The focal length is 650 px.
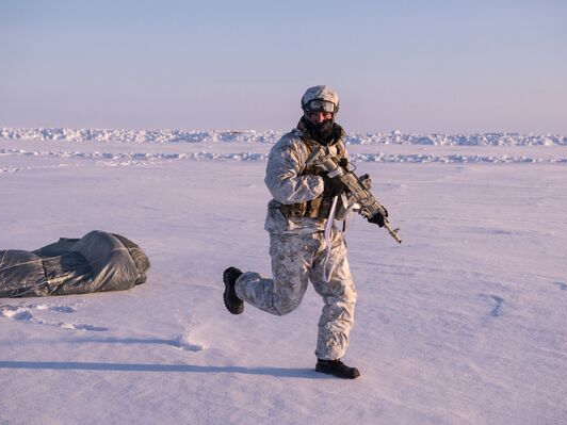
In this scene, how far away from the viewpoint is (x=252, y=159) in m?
32.9

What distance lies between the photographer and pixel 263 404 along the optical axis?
3330mm

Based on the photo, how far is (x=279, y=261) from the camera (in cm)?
371

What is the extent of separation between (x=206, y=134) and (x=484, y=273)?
6030 centimetres

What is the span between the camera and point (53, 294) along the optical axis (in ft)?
17.8

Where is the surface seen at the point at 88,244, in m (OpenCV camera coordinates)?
(-1.78, 0.29, 5.96)

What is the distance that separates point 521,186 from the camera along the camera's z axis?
17676 mm

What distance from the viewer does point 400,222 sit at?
10665mm

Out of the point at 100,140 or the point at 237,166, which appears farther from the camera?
the point at 100,140

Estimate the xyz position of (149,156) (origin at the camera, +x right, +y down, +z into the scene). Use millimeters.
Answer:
(-7154, -3023, 34873)

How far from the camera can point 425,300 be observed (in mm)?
5473

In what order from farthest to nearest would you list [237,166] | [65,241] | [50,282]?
[237,166]
[65,241]
[50,282]

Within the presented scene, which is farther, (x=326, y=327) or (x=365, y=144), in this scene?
(x=365, y=144)

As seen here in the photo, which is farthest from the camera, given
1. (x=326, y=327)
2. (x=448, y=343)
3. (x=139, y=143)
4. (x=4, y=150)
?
(x=139, y=143)

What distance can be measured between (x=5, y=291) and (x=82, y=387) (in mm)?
2161

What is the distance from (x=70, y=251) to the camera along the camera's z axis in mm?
5994

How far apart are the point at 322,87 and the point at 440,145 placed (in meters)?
52.9

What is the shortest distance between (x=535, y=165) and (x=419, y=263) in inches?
890

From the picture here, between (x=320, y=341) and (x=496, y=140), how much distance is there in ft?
189

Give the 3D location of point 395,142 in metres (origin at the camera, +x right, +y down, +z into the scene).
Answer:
(11.08, -6.93, 63.83)

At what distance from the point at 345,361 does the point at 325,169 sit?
3.98 ft

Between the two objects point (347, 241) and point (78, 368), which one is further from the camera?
point (347, 241)

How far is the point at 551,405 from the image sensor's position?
336 cm
